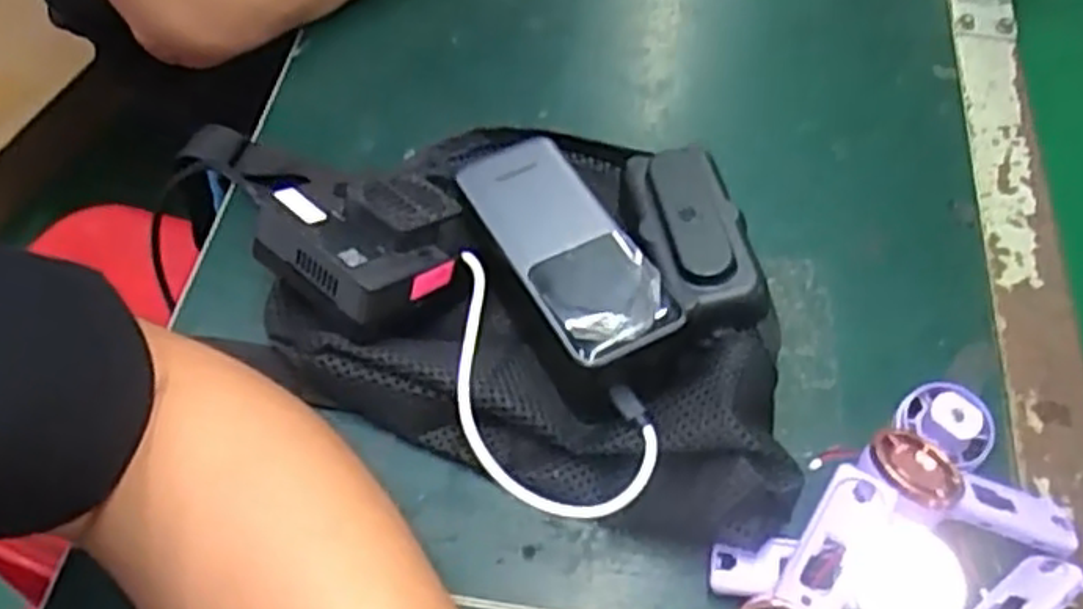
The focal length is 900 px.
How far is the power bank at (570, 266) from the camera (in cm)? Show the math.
Opposite edges: (505, 146), (639, 347)
True span ~ 10.9 cm
Span in pixels = sqrt((639 - 505)**2 + (347 - 146)**2) = 242 px
Depth = focal length * true span / span in pixels = 900 * 10.9 / 242 = 40.5 cm
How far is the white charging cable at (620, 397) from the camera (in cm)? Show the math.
Opposite edges: (462, 253), (625, 509)
True span ~ 13.0 cm
Span in pixels = sqrt((625 - 462)**2 + (509 - 253)**2) = 303 px
Depth = focal length * true span / span in pixels = 900 * 13.0 / 303 = 38.6 cm
